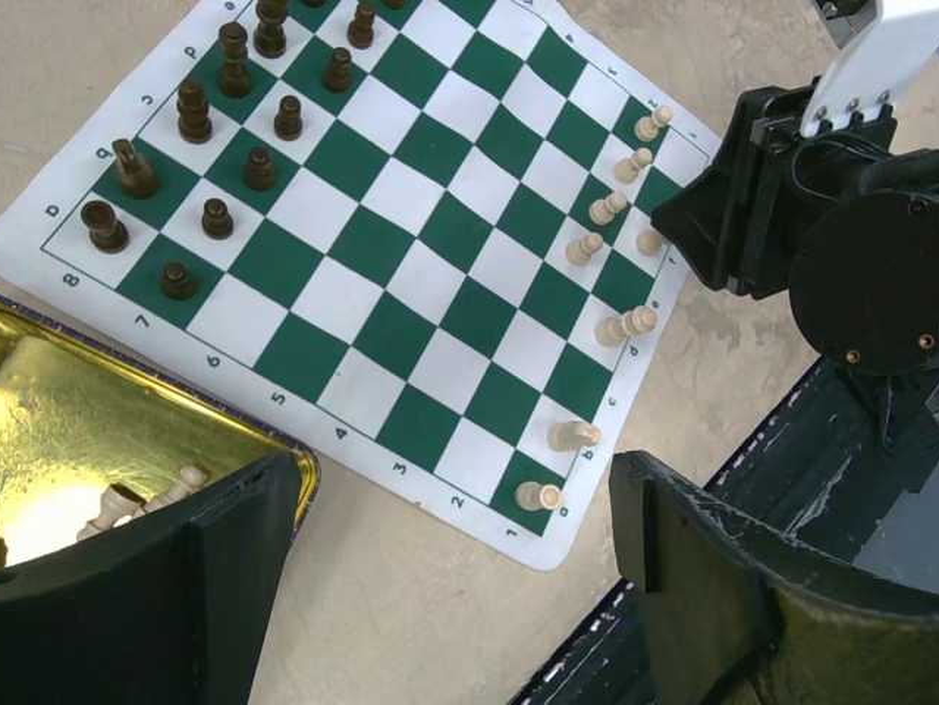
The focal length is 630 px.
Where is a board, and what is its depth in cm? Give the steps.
Location: (392, 312)
Edges: (139, 65), (655, 346)
Apparent span = √((655 − 139)² + (346 − 65)²) = 588 px
Physical span ≈ 33.5 cm
Depth = focal length × physical span / apparent span = 630 × 33.5 / 588 = 35.9 cm
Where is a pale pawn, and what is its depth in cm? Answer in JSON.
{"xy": [616, 329], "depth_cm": 38.4}
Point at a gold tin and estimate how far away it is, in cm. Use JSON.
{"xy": [16, 417], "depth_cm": 27.9}
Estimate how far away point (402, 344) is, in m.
0.351
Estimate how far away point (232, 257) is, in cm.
32.6
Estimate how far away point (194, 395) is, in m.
0.265
